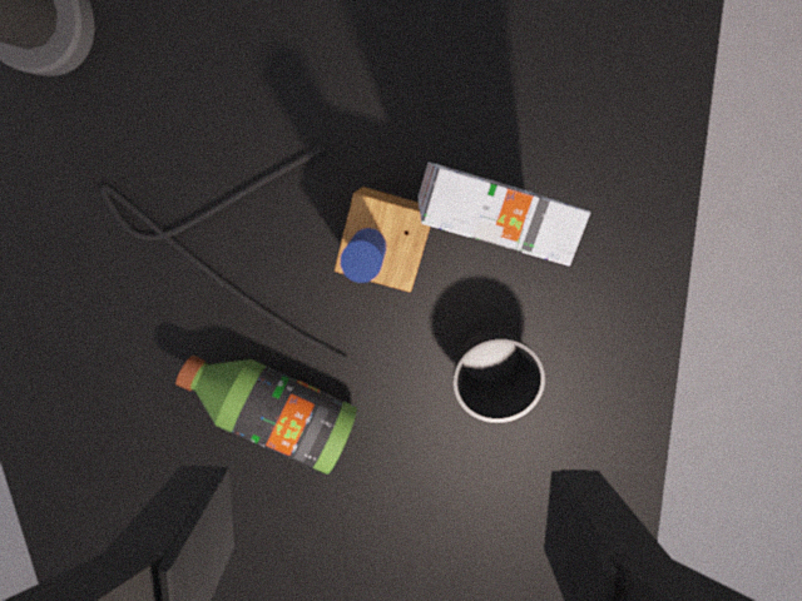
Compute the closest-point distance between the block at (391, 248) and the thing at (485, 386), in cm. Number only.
7
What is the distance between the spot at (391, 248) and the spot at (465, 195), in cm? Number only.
12
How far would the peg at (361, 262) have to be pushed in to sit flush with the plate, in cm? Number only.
6
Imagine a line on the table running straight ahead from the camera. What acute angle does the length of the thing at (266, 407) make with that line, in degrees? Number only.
68
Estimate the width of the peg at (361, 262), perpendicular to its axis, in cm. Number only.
3
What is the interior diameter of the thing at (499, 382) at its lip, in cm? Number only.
7
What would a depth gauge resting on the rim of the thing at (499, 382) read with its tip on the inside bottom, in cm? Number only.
6
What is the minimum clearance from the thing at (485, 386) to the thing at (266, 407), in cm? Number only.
10
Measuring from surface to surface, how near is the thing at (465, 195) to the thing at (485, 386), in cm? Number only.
9
